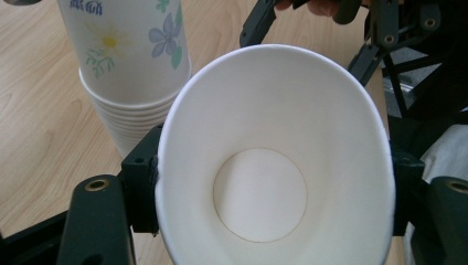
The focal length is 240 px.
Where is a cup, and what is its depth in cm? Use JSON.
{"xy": [259, 188], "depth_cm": 11.6}
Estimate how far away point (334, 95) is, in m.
0.081
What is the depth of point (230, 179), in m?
0.120
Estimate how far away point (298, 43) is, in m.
0.361
